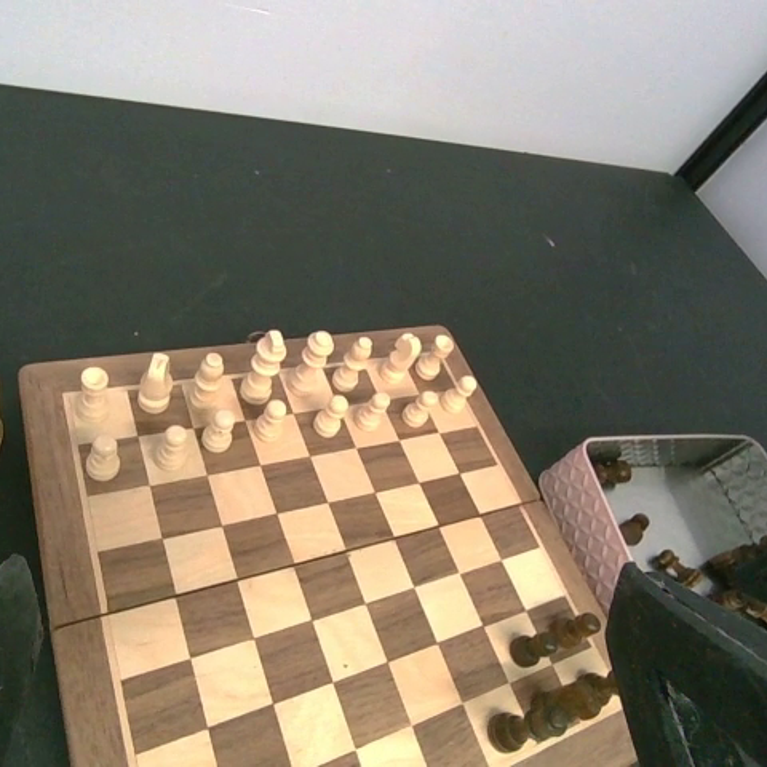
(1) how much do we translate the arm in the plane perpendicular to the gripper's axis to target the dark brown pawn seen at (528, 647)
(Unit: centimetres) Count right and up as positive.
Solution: 10.3, -18.9
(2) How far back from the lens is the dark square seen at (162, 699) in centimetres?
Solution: 26.7
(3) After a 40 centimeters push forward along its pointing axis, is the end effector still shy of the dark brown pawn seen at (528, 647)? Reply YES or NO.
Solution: NO
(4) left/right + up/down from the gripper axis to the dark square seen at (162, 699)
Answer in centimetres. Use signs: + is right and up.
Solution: -7.1, -16.5
